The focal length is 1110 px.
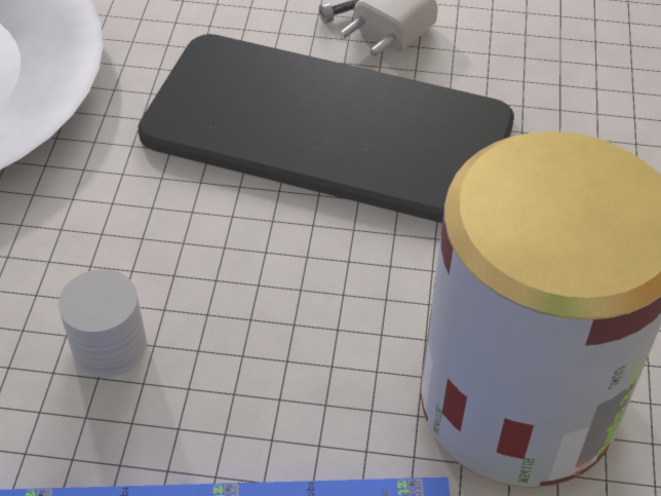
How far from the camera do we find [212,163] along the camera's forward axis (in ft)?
1.61

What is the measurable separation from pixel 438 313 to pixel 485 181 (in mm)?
48

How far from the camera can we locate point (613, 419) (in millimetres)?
371

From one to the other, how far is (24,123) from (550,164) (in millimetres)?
253

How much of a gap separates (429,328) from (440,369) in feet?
0.05

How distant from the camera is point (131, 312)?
0.41 meters

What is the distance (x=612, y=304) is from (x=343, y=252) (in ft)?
0.55

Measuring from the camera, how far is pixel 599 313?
31.2 cm

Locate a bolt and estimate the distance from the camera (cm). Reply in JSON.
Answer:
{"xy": [335, 9], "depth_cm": 55.3}

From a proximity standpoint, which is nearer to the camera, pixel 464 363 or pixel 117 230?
pixel 464 363

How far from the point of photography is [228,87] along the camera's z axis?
51.3 cm

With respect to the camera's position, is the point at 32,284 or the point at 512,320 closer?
the point at 512,320

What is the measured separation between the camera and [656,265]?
0.32 m

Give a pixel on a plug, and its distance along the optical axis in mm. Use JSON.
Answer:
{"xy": [393, 17], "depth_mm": 529}

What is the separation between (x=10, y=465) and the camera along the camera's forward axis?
15.71 inches

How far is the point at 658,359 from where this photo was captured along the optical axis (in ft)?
1.41

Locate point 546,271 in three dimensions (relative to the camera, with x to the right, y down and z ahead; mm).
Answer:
(62, 7, 317)

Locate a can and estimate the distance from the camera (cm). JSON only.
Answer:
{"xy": [547, 303], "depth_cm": 31.2}

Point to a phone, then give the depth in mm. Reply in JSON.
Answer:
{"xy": [320, 124], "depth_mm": 498}

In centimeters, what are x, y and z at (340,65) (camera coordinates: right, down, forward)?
(0.5, -8.6, 52.4)
